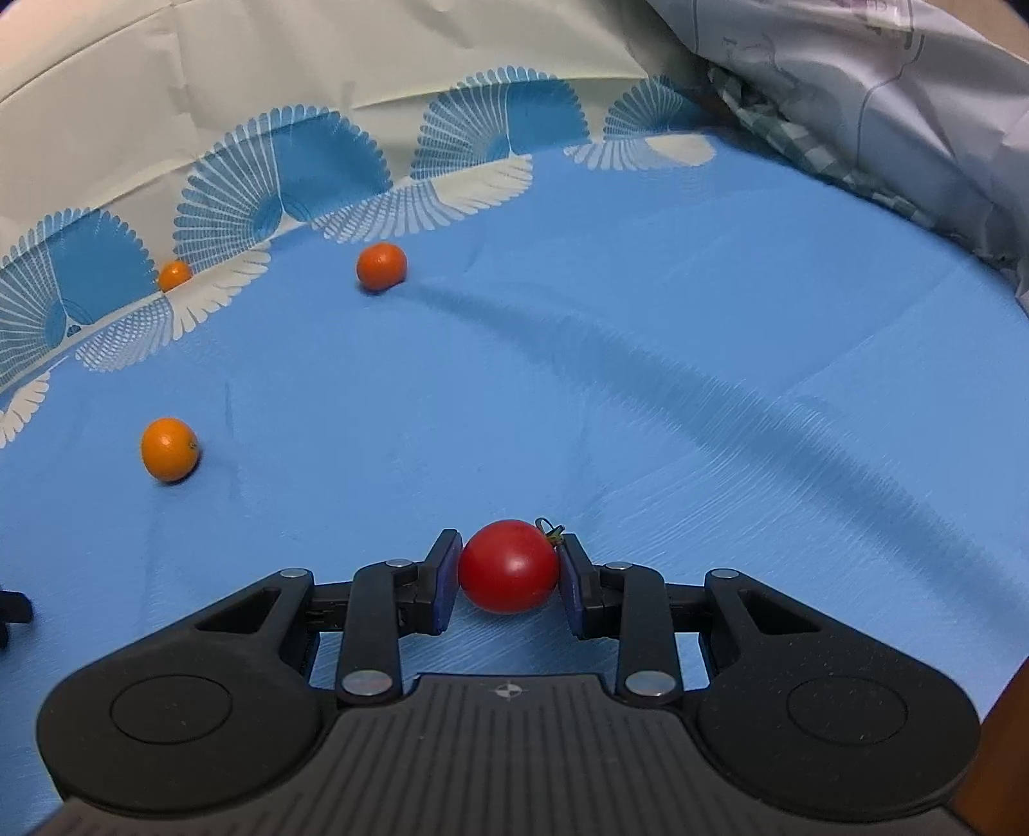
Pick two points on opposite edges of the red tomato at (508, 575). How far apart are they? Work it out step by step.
True size ≈ 2.6 cm
Edge pixels: (508, 520), (508, 613)
Size in the image = 613 - 520 = 93 px
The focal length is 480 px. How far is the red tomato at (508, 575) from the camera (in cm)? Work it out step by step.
Depth = focal length × true size / size in the image = 480 × 2.6 / 93 = 13.4 cm
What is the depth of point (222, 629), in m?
0.070
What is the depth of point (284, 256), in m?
0.409
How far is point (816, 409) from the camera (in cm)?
19.5
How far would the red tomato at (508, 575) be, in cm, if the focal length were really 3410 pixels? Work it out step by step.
Depth = focal length × true size / size in the image = 3410 × 2.6 / 93 = 95.3 cm
